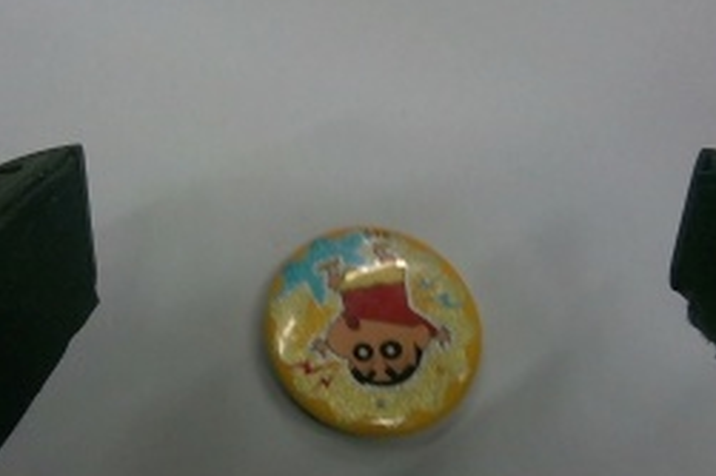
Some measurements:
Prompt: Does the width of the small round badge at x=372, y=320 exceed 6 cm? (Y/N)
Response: N.

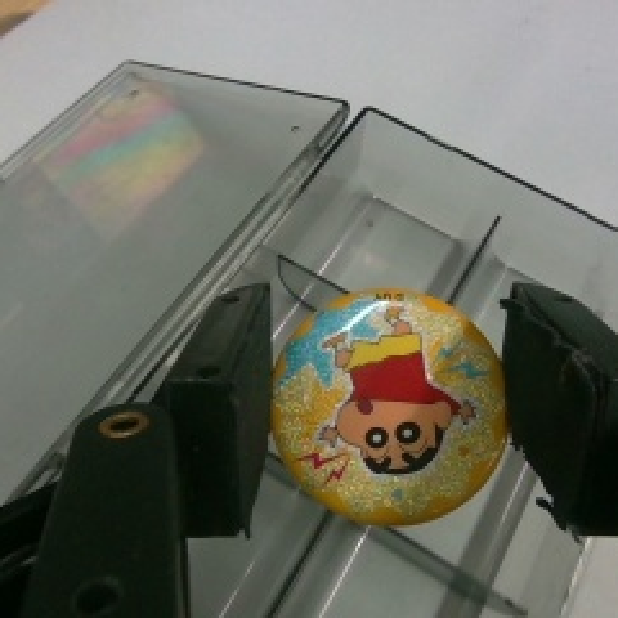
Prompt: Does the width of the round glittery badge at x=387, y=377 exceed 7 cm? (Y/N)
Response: N.

